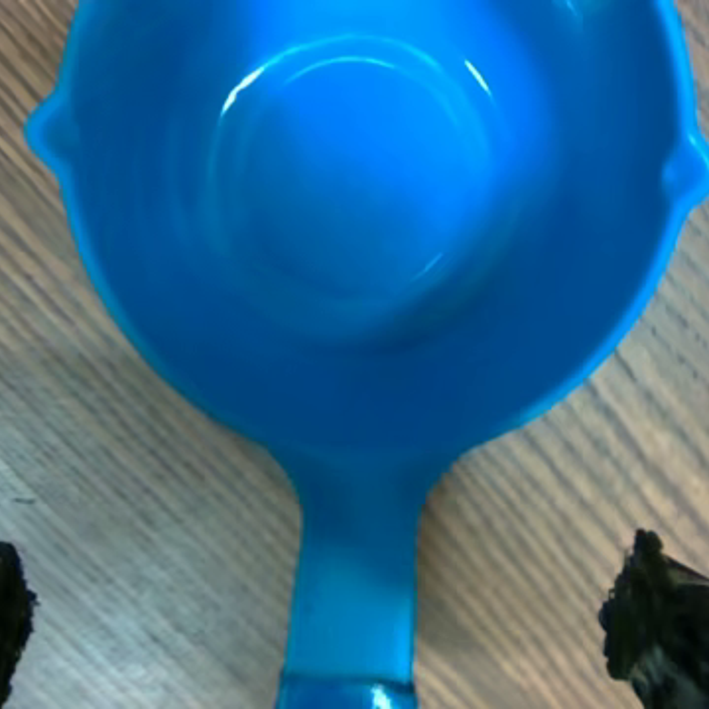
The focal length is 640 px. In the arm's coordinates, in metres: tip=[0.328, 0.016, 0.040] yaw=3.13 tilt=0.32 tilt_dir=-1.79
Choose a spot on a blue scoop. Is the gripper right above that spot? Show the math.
Blue scoop: pixel (385, 184)
Spot straight below the gripper: (326, 583)
Gap right in the picture ≈ 0.014 m
Gap up in the picture ≈ 0.063 m
Picture right, in the arm's axes = (cos(yaw), sin(yaw)) = (cos(3.13), sin(3.13)) = (-1.000, 0.012)
Picture up, in the arm's axes = (-sin(yaw), cos(yaw)) = (-0.012, -1.000)
Move = gap right * picture right + gap up * picture up = 0.014 * (-1.000, 0.012) + 0.063 * (-0.012, -1.000) = (-0.015, -0.063) m
New position = tip + move = (0.328, 0.016) + (-0.015, -0.063) = (0.313, -0.047) m
Length of the move = sqrt((-0.015)^2 + (-0.063)^2) = 0.065 m
Lined up (within 0.02 m)? 0.065 >= 0.02, so no
